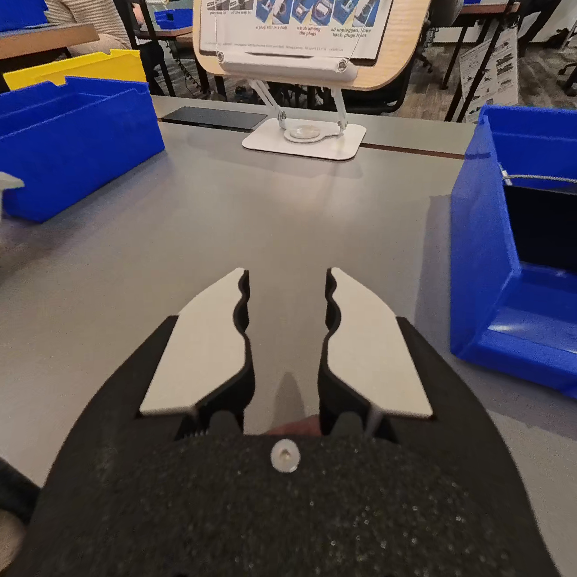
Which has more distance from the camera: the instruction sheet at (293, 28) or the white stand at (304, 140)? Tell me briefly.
The farther one is the white stand.
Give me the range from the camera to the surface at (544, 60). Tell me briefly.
That's 3591 mm.
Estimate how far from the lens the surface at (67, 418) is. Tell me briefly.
It's 186 mm away.
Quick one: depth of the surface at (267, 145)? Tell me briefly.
Maybe 472 mm.
